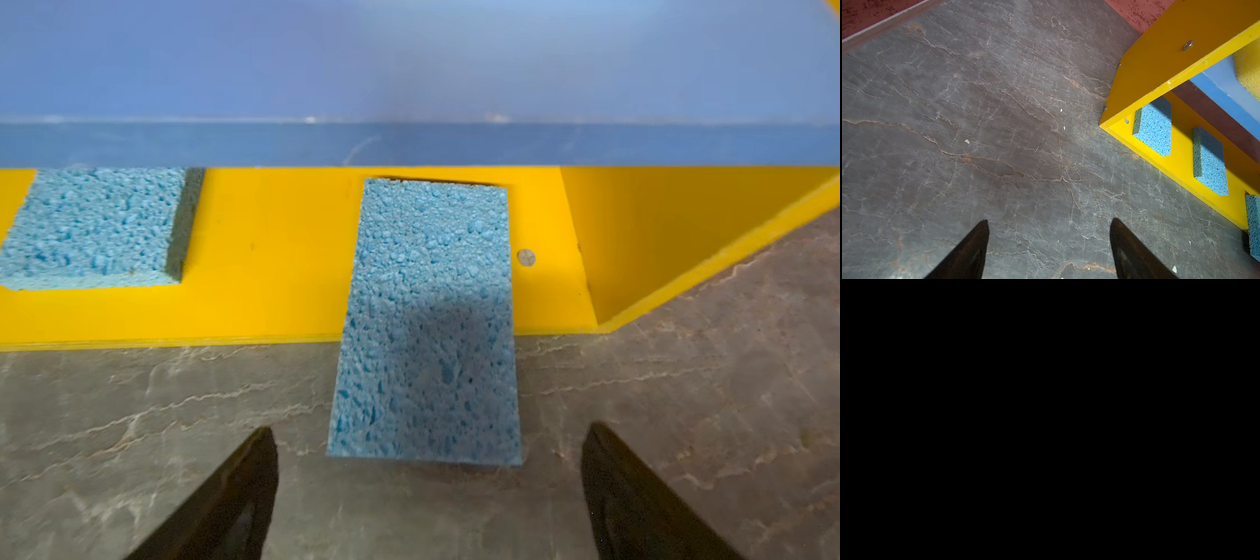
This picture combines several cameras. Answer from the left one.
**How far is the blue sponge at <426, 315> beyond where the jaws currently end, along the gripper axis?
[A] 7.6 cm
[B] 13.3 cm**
[A]

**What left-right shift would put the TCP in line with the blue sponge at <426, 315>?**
right: 0.3 cm

